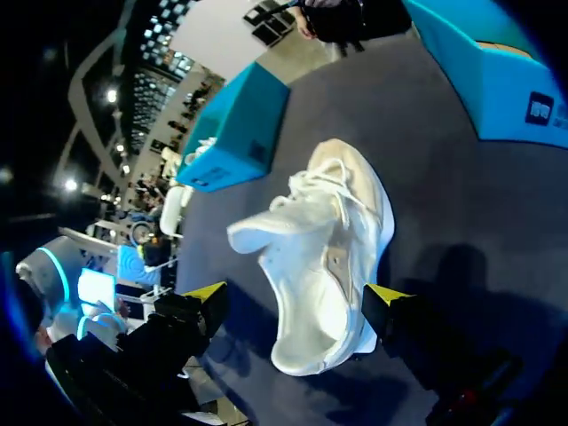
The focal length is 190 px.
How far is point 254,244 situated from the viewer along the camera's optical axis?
0.465 ft

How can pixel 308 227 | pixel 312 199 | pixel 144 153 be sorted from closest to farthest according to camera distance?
pixel 308 227 < pixel 312 199 < pixel 144 153

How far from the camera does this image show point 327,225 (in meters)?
0.142

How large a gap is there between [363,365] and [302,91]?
58.5 centimetres

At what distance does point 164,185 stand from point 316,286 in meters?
6.326

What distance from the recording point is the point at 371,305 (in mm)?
97

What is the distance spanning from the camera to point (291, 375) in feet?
0.781

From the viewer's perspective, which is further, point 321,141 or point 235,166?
point 235,166

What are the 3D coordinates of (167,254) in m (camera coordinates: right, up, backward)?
(-1.822, -0.510, -2.147)

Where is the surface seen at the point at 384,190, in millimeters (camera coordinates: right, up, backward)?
(118, 37, -228)

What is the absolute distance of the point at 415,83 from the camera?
21.3 cm

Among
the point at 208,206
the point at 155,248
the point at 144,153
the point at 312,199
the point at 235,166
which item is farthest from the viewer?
the point at 144,153

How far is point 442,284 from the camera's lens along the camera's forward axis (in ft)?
0.499

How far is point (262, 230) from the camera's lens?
0.124 m

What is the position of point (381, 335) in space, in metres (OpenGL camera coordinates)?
(0.045, -0.062, -0.077)

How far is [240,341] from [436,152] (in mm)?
506

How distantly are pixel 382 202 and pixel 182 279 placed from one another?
0.809m

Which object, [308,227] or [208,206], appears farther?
[208,206]

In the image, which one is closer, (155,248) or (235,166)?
(235,166)

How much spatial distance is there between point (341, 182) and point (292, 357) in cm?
17.9

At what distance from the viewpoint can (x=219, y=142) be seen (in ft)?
1.030

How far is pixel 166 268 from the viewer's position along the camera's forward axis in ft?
7.517

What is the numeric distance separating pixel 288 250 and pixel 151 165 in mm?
7421
